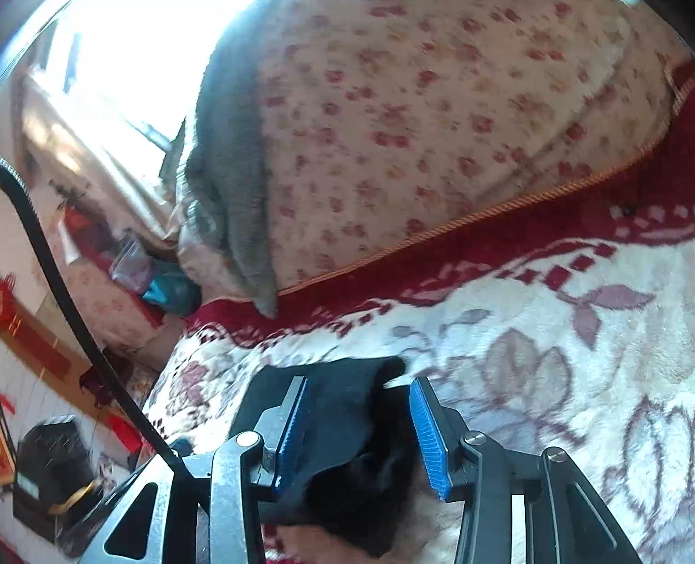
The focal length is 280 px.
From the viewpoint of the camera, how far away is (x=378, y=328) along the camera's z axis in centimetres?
33.5

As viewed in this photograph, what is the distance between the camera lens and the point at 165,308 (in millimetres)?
1053

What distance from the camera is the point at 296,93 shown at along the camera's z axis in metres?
0.400

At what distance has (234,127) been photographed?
47.3 cm

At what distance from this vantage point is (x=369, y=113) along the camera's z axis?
36.1 cm

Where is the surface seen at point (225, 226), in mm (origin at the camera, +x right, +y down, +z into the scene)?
(-284, -136, 612)

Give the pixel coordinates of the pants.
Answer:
[349, 427]

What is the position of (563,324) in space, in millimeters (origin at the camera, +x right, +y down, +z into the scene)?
(160, 27, 163)

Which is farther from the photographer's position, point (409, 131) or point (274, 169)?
point (274, 169)

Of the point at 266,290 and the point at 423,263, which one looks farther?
the point at 266,290

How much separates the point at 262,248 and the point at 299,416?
0.529 metres

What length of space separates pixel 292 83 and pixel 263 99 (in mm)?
76

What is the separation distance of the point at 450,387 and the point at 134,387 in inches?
67.65

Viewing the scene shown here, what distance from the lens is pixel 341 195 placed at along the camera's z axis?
1.436ft

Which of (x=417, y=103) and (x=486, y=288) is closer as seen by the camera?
(x=486, y=288)

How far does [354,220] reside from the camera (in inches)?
17.28

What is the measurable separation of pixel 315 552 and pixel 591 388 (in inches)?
9.91

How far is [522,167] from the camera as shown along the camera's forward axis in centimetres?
26.7
